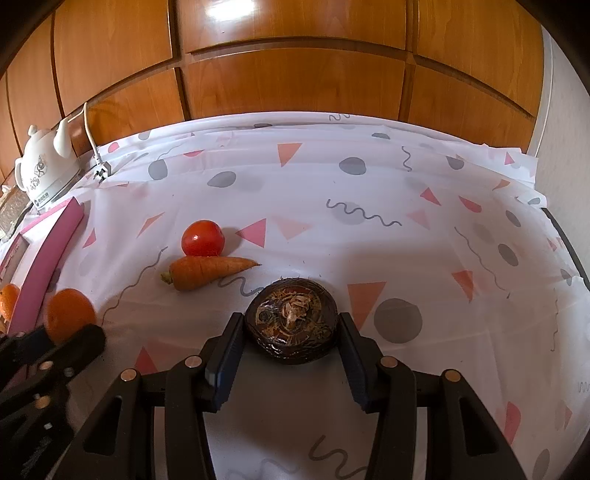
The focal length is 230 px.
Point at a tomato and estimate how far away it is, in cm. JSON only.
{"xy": [203, 238], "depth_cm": 14.0}
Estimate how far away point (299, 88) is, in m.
0.287
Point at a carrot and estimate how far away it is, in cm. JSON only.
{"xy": [207, 271], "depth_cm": 13.2}
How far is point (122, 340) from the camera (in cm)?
10.6
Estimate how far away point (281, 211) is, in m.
0.187
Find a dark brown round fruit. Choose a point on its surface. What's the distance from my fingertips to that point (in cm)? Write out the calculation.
Where the fingertips would meet: at (291, 320), depth ≈ 12.9 cm
Dark brown round fruit: at (291, 327), depth ≈ 9.8 cm
Forward = object depth - fingertip depth = 9.8 - 12.9 = -3.1 cm
Right of the fingertips ≈ 0.0 cm
Down from the fingertips ≈ -0.6 cm
Straight-line distance = √(forward² + right² + down²) = √((-3.1)² + 0.0² + (-0.6)²) = 3.2 cm
